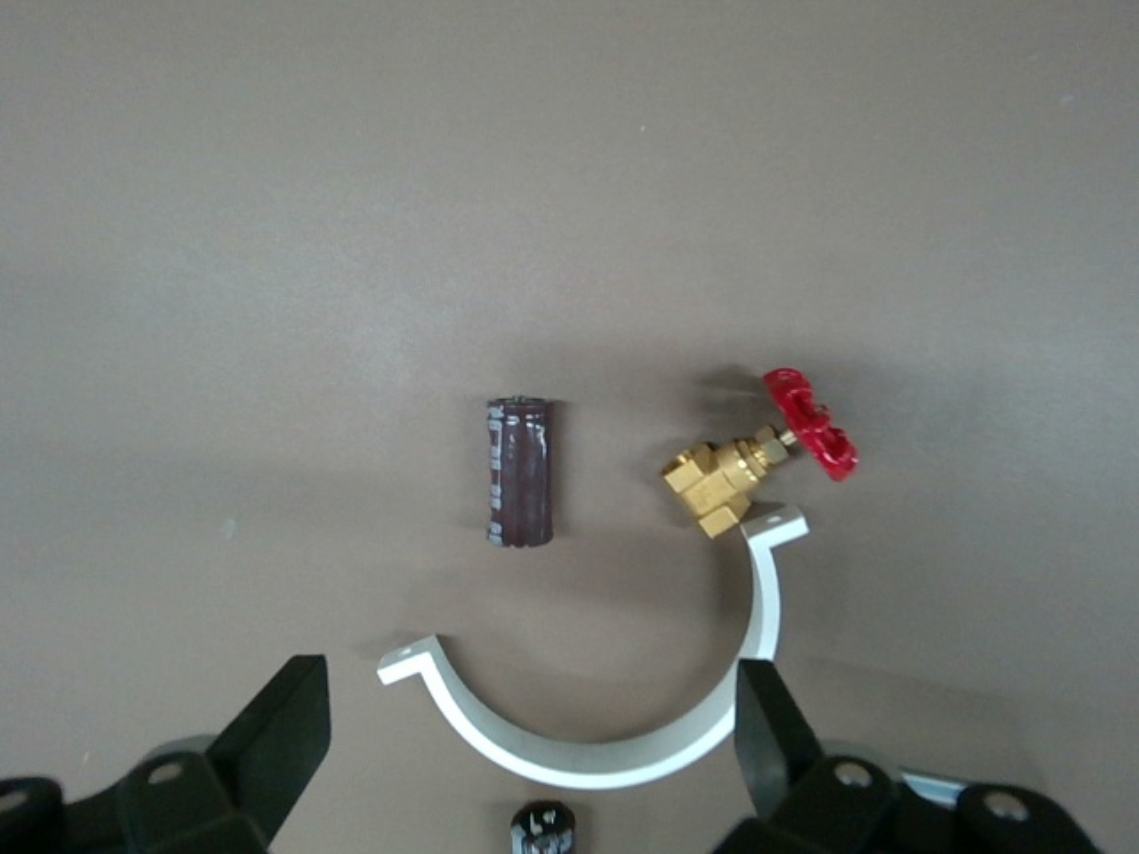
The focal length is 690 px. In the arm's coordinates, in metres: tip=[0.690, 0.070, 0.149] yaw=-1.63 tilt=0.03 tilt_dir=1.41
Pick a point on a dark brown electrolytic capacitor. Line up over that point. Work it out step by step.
Dark brown electrolytic capacitor: pixel (516, 418)
Spot straight below the gripper: (564, 541)
Error right in the picture ≈ -0.018 m
Error up in the picture ≈ 0.059 m
Picture right, in the arm's axes = (cos(yaw), sin(yaw)) = (cos(-1.63), sin(-1.63)) = (-0.059, -0.998)
Picture up, in the arm's axes = (-sin(yaw), cos(yaw)) = (0.998, -0.059)
Move = error right × picture right + error up × picture up = -0.018 × (-0.059, -0.998) + 0.059 × (0.998, -0.059) = (0.060, 0.014) m
Target = tip + move = (0.690, 0.070) + (0.060, 0.014) = (0.750, 0.084) m
Distance to move = √(0.060² + 0.014²) = 0.062 m
Lined up before moving (within 0.02 m)? 0.062 ≥ 0.02, so no
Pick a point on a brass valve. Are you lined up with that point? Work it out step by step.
Brass valve: pixel (714, 479)
Spot straight below the gripper: (564, 541)
Error right in the picture ≈ 0.064 m
Error up in the picture ≈ 0.032 m
Picture right, in the arm's axes = (cos(yaw), sin(yaw)) = (cos(-1.63), sin(-1.63)) = (-0.059, -0.998)
Picture up, in the arm's axes = (-sin(yaw), cos(yaw)) = (0.998, -0.059)
Move = error right × picture right + error up × picture up = 0.064 × (-0.059, -0.998) + 0.032 × (0.998, -0.059) = (0.028, -0.066) m
Target = tip + move = (0.690, 0.070) + (0.028, -0.066) = (0.718, 0.004) m
Distance to move = √(0.028² + (-0.066)²) = 0.072 m
Lined up (within 0.02 m)? 0.072 ≥ 0.02, so no
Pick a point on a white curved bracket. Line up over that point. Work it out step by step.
White curved bracket: pixel (638, 760)
Spot straight below the gripper: (564, 541)
Error right in the picture ≈ 0.032 m
Error up in the picture ≈ -0.098 m
Picture right, in the arm's axes = (cos(yaw), sin(yaw)) = (cos(-1.63), sin(-1.63)) = (-0.059, -0.998)
Picture up, in the arm's axes = (-sin(yaw), cos(yaw)) = (0.998, -0.059)
Move = error right × picture right + error up × picture up = 0.032 × (-0.059, -0.998) + (-0.098) × (0.998, -0.059) = (-0.100, -0.026) m
Target = tip + move = (0.690, 0.070) + (-0.100, -0.026) = (0.590, 0.044) m
Distance to move = √((-0.100)² + (-0.026)²) = 0.103 m
Lined up before moving (within 0.02 m)? 0.103 ≥ 0.02, so no
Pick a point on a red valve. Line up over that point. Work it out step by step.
Red valve: pixel (808, 418)
Spot straight below the gripper: (564, 541)
Error right in the picture ≈ 0.098 m
Error up in the picture ≈ 0.058 m
Picture right, in the arm's axes = (cos(yaw), sin(yaw)) = (cos(-1.63), sin(-1.63)) = (-0.059, -0.998)
Picture up, in the arm's axes = (-sin(yaw), cos(yaw)) = (0.998, -0.059)
Move = error right × picture right + error up × picture up = 0.098 × (-0.059, -0.998) + 0.058 × (0.998, -0.059) = (0.052, -0.101) m
Target = tip + move = (0.690, 0.070) + (0.052, -0.101) = (0.742, -0.031) m
Distance to move = √(0.052² + (-0.101)²) = 0.114 m
Lined up before moving (within 0.02 m)? 0.114 ≥ 0.02, so no
